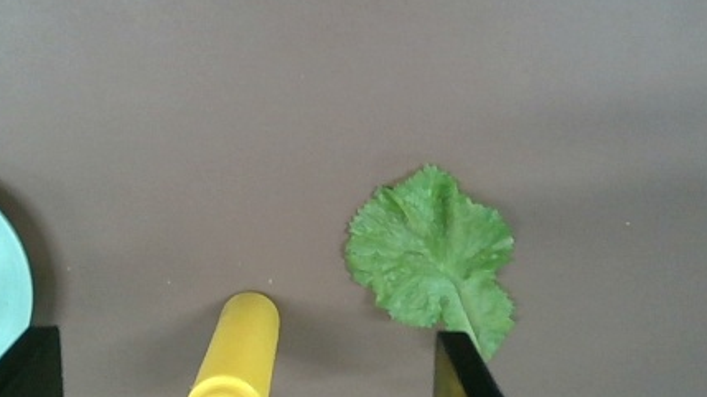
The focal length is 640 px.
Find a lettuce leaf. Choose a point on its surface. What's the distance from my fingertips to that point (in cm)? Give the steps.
Where the fingertips would meet: pixel (253, 345), depth ≈ 16.4 cm
Lettuce leaf: pixel (429, 249), depth ≈ 48.9 cm
Forward = object depth - fingertip depth = 48.9 - 16.4 = 32.5 cm
Right of the fingertips ≈ 11.3 cm
Down from the fingertips ≈ 4.5 cm
Straight-line distance = sqrt(forward^2 + right^2 + down^2) = sqrt(32.5^2 + 11.3^2 + 4.5^2) = 34.7 cm
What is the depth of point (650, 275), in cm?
49.5
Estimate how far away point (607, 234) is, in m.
0.493
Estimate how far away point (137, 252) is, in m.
0.509
